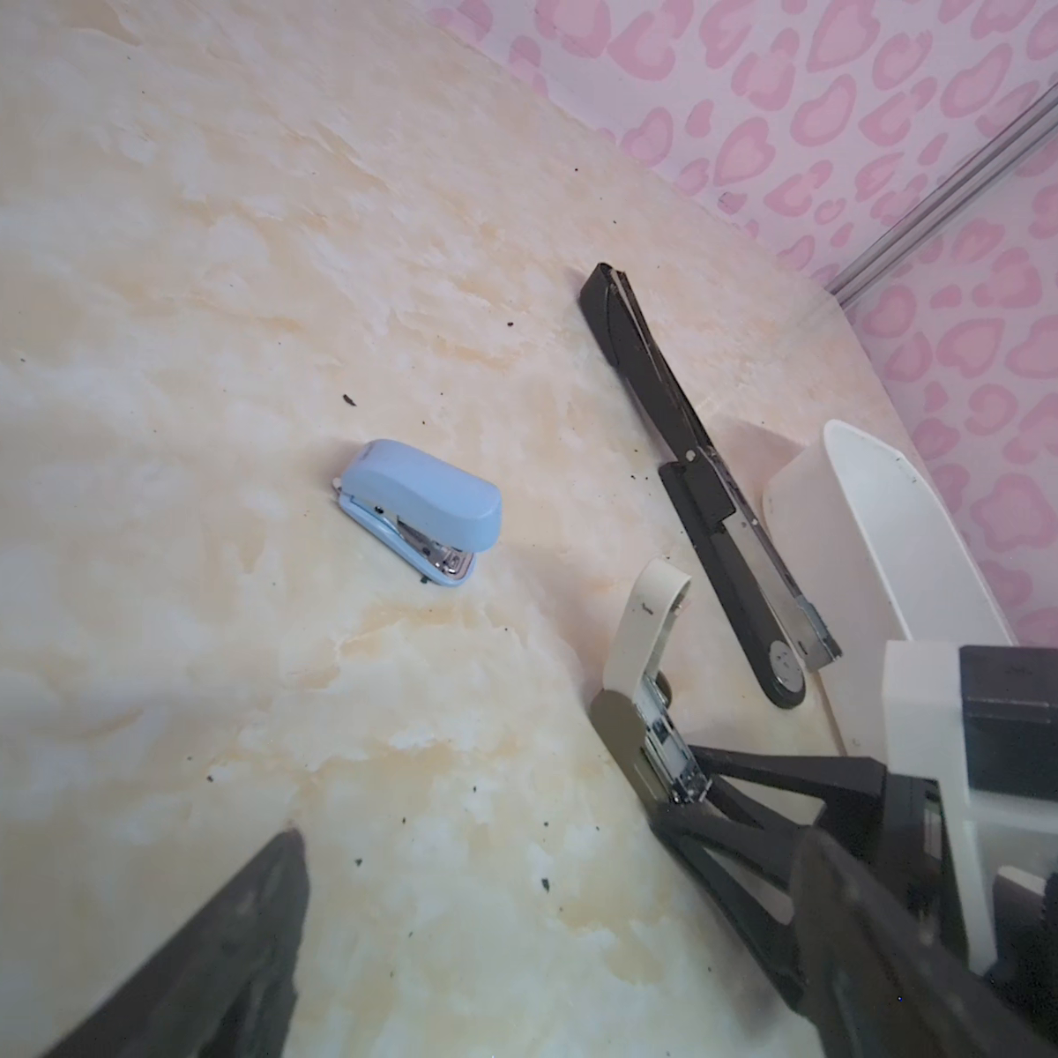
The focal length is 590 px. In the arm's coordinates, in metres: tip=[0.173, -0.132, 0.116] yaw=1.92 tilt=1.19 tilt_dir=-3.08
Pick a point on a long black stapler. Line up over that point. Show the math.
Long black stapler: at (787, 641)
Going straight down, the gripper lands at: (313, 923)
Offset right in the image ≈ 0.228 m
Offset up in the image ≈ 0.133 m
Image right, in the arm's axes = (cos(yaw), sin(yaw)) = (cos(1.92), sin(1.92)) = (-0.342, 0.940)
Image up, in the arm's axes = (-sin(yaw), cos(yaw)) = (-0.940, -0.342)
Move = offset right · image right + offset up · image up = 0.228 · (-0.342, 0.940) + 0.133 · (-0.940, -0.342) = (-0.203, 0.169) m
New position = tip + move = (0.173, -0.132) + (-0.203, 0.169) = (-0.030, 0.037) m
Distance to move = √((-0.203)² + 0.169²) = 0.264 m
Lined up already (within 0.02 m)? 0.264 ≥ 0.02, so no
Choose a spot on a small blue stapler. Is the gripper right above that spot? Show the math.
Small blue stapler: at (422, 504)
Going straight down, the gripper lands at: (313, 923)
Offset right in the image ≈ 0.002 m
Offset up in the image ≈ 0.120 m
Image right, in the arm's axes = (cos(yaw), sin(yaw)) = (cos(1.92), sin(1.92)) = (-0.342, 0.940)
Image up, in the arm's axes = (-sin(yaw), cos(yaw)) = (-0.940, -0.342)
Move = offset right · image right + offset up · image up = 0.002 · (-0.342, 0.940) + 0.120 · (-0.940, -0.342) = (-0.113, -0.039) m
New position = tip + move = (0.173, -0.132) + (-0.113, -0.039) = (0.060, -0.171) m
Distance to move = √((-0.113)² + (-0.039)²) = 0.120 m
Lined up (within 0.02 m)? 0.120 ≥ 0.02, so no
